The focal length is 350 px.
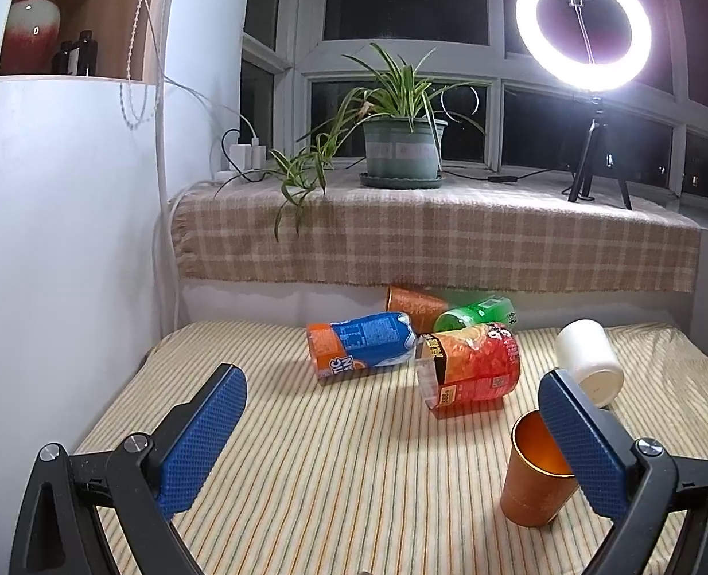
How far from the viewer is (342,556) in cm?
20.2

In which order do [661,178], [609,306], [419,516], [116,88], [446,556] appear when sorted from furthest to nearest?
[661,178] > [609,306] > [116,88] > [419,516] > [446,556]

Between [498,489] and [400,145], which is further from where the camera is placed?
[400,145]

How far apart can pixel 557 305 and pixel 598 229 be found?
137 millimetres

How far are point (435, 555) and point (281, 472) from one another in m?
0.148

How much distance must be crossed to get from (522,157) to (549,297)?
824mm

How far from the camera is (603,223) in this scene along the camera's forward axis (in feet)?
1.395

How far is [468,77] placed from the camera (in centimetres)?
98.9

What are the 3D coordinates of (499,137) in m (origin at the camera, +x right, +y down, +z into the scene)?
(0.489, -0.511, 1.056)

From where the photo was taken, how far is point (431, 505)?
24.2cm

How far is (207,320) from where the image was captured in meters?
0.577

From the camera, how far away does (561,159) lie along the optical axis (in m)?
1.073

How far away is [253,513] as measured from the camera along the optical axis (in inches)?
9.32

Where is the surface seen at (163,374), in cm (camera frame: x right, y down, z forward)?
(-25.1, 11.5, 40.5)

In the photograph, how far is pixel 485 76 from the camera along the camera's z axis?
97.0 cm

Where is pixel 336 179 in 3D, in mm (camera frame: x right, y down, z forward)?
(-33, -192, 613)

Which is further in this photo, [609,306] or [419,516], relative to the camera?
[609,306]

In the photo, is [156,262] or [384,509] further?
[156,262]

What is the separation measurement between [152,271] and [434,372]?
451 mm

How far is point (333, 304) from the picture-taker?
1.765 ft

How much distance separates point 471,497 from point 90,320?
46.9 centimetres

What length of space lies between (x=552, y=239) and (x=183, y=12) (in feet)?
2.335

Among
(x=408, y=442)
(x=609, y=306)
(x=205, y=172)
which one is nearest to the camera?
(x=408, y=442)
